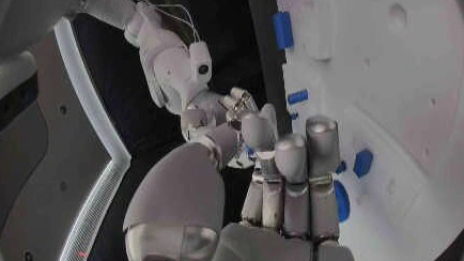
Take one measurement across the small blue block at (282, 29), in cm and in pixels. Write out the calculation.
Physical size ≈ 5.3 cm
Endpoints: (280, 12), (285, 47)
Size in the image = √((285 - 280)² + (47 - 12)²) = 35 px
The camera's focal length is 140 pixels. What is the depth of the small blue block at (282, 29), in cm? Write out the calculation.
Depth = focal length · physical size / size in the image = 140 · 5.3 / 35 = 21.2 cm
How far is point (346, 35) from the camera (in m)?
0.105
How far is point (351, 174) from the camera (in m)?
0.154
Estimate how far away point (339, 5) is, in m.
0.098
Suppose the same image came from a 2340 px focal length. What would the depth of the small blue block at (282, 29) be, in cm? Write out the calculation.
Depth = focal length · physical size / size in the image = 2340 · 5.3 / 35 = 354.3 cm
